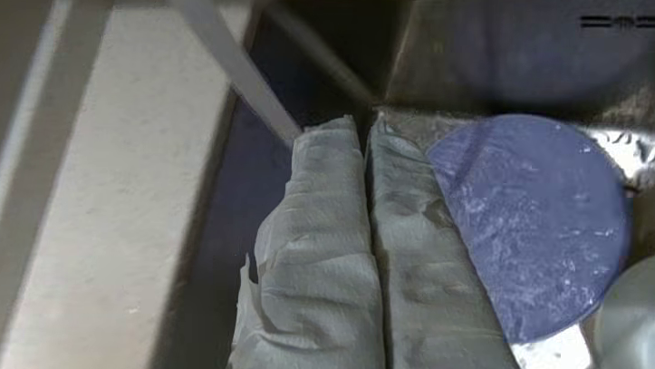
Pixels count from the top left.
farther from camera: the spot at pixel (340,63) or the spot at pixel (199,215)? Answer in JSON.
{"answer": "spot at pixel (340,63)"}

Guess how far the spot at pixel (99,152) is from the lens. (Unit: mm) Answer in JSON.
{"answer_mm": 492}

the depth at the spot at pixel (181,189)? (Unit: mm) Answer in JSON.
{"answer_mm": 441}

